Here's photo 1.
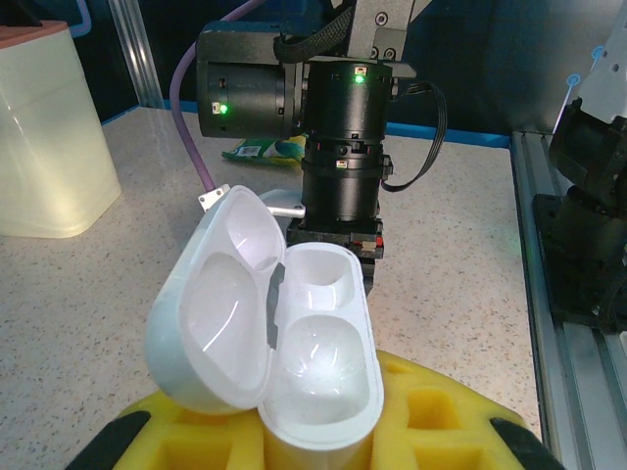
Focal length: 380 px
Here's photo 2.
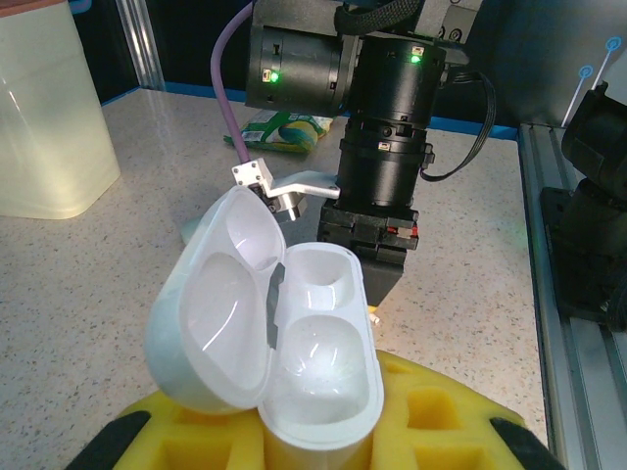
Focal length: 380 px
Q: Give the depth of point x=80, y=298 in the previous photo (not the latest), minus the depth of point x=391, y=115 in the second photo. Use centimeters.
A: 12.6 centimeters
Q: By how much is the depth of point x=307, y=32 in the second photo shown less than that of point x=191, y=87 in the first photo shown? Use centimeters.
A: 58.1 centimeters
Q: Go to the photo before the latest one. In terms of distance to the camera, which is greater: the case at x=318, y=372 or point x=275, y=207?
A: point x=275, y=207
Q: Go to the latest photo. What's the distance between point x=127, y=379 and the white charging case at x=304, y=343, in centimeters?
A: 25.7 centimeters
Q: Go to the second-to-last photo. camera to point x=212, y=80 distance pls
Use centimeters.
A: 22.3 centimeters
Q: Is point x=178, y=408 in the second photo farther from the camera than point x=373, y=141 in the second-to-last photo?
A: no
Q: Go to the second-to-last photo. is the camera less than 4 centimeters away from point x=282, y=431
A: no
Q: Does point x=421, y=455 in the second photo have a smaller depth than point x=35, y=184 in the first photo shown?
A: yes
